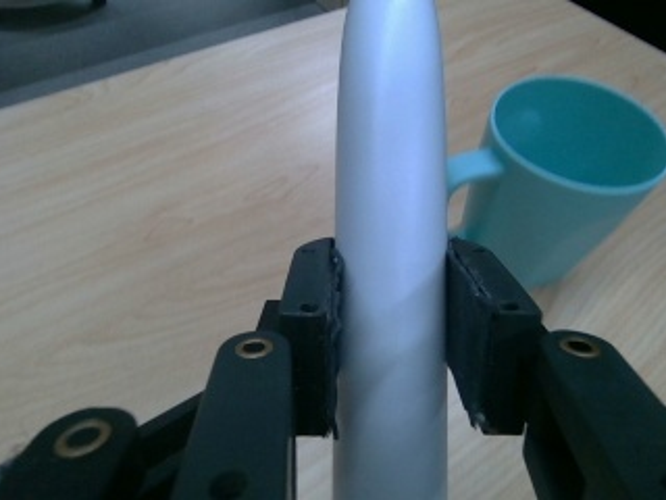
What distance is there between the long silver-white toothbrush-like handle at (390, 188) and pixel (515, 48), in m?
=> 0.424 meters
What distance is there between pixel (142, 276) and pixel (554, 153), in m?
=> 0.259 meters
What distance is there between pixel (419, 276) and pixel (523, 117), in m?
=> 0.199 meters
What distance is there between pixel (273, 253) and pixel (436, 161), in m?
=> 0.203 meters
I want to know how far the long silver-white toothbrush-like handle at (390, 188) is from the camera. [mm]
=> 93 millimeters
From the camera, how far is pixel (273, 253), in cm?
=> 29.0 centimeters
